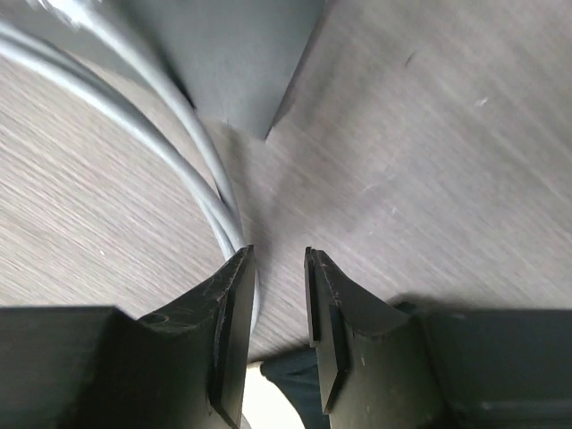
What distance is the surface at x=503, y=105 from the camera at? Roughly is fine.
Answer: 15 cm
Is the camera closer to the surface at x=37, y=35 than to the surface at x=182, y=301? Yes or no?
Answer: no
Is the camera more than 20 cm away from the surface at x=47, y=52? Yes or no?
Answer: no
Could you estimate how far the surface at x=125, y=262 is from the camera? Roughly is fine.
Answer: 20 cm
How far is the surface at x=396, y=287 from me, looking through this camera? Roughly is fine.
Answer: 19 cm
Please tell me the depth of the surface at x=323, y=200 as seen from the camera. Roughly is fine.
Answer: 17 cm
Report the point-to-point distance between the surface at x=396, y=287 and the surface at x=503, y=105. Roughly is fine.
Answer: 10 cm
